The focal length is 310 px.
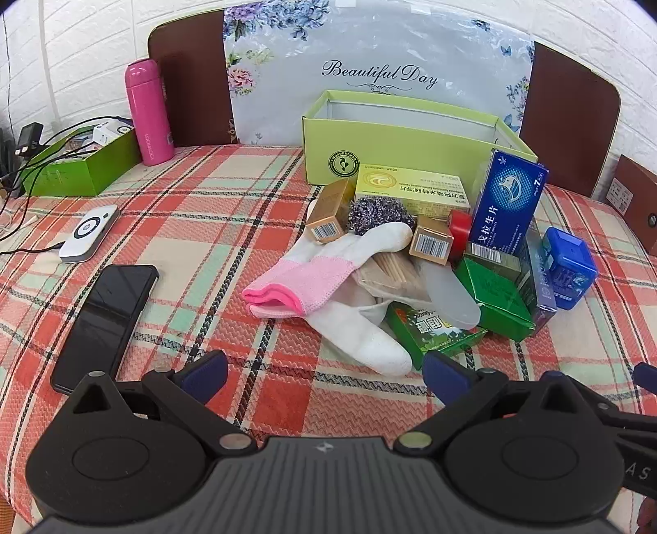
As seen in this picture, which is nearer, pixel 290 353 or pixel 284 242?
pixel 290 353

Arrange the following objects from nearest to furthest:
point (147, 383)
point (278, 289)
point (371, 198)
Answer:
point (147, 383) → point (278, 289) → point (371, 198)

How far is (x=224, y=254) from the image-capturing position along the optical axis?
0.286 m

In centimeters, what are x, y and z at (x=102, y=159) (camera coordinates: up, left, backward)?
(19.5, 36.5, -37.5)

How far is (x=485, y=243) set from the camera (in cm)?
26.9

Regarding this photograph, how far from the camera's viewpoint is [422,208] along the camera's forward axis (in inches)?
11.37

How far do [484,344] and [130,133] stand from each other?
1.991 feet

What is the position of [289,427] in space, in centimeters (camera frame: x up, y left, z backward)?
(-9.4, 2.2, -17.4)

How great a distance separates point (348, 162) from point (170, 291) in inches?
9.36

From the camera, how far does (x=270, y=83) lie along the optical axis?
0.409 metres

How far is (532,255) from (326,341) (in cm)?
20.4

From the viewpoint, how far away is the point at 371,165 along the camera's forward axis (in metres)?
0.330

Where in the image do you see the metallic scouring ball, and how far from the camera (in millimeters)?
[376,215], 259 millimeters

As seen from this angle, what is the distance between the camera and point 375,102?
0.409 m

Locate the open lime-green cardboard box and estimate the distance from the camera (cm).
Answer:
[394, 144], 30.8 cm

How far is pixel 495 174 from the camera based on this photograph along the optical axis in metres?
0.231

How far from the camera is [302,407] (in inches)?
7.27

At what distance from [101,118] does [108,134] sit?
7.7 centimetres

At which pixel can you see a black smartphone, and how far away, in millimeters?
(104, 324), 214 millimeters

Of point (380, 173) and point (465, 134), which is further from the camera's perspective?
point (465, 134)
